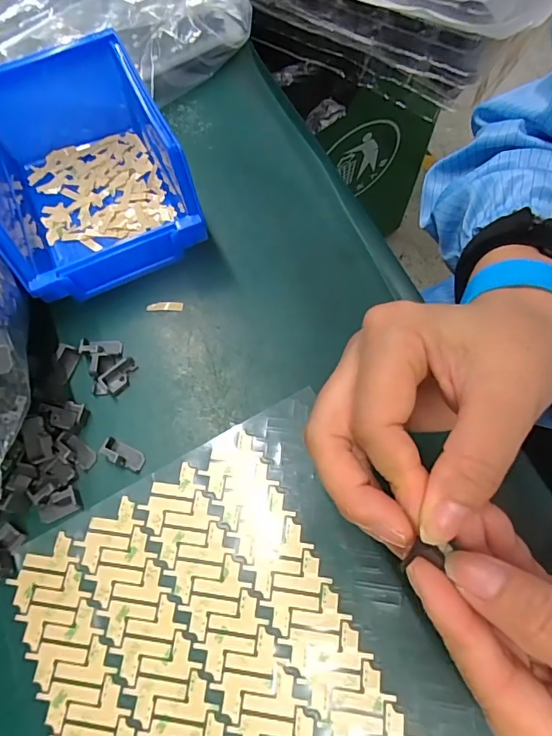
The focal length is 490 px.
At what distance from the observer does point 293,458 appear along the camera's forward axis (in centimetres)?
25.7

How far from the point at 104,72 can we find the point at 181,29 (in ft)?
0.282

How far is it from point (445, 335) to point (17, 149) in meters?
0.309

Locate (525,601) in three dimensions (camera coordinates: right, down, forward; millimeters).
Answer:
(71, 66, 147)

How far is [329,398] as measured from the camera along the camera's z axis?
7.20 inches

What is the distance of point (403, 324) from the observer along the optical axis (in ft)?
0.551

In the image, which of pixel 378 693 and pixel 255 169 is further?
pixel 255 169

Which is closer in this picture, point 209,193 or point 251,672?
point 251,672

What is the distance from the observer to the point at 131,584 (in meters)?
0.240

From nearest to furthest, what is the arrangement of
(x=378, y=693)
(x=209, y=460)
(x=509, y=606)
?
(x=509, y=606) → (x=378, y=693) → (x=209, y=460)

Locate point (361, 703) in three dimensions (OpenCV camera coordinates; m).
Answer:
(0.036, 0.139, 0.221)

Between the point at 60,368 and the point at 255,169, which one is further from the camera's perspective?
the point at 255,169

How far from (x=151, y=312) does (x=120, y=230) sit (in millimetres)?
63

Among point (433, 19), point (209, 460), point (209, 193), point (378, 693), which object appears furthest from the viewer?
point (433, 19)

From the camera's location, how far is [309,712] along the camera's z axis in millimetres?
221

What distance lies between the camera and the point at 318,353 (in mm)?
280

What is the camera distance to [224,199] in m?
0.320

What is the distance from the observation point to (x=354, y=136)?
2.428 ft

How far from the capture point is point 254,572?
0.240 m

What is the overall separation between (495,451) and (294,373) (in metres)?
0.137

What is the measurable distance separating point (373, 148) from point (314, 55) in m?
0.260

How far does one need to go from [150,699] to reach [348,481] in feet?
0.459

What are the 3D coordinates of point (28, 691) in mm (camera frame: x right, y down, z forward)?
(-107, 138, 227)
